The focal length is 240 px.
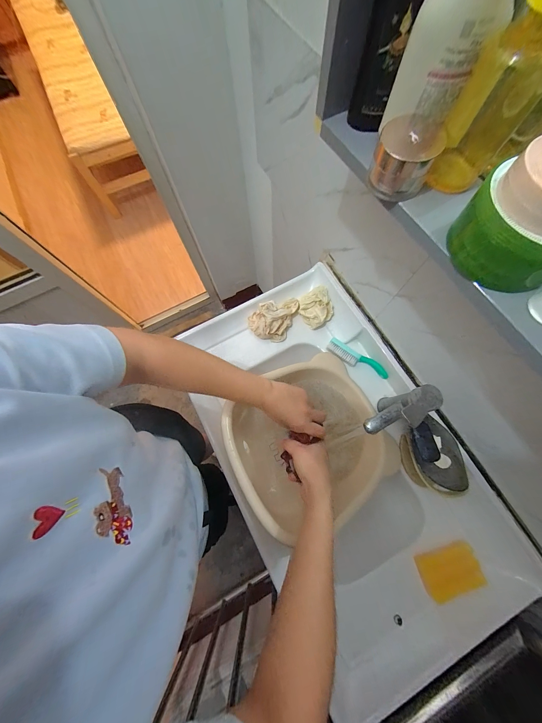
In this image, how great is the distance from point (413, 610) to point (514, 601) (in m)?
0.175

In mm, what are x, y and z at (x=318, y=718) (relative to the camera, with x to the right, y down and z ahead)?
(45, 331, 223)

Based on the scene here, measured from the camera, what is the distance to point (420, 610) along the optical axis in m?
0.452

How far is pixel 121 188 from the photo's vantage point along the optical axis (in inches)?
77.74

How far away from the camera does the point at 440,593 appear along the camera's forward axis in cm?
45.6

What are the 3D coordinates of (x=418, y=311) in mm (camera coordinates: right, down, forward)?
(273, -93, 443)

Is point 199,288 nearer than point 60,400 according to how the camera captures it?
No

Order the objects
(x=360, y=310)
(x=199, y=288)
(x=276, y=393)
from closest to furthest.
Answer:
(x=276, y=393)
(x=360, y=310)
(x=199, y=288)

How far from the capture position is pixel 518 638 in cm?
41.8

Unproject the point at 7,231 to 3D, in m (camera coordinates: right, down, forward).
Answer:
(-0.775, -0.380, 0.705)

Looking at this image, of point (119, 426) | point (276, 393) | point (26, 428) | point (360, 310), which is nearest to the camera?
point (26, 428)

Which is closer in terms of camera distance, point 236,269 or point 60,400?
point 60,400

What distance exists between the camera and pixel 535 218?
171mm

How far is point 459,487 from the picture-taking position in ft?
1.401

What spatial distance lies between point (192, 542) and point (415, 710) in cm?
47.5

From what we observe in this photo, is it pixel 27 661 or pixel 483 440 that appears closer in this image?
pixel 27 661

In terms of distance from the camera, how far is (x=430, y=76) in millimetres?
210

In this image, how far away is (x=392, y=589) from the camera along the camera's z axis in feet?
1.560

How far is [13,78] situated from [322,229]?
2.334 m

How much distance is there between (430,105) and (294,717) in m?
0.588

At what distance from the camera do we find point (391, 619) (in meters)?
0.460

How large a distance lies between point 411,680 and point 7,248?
1451mm

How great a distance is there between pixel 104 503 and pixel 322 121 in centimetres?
49.0
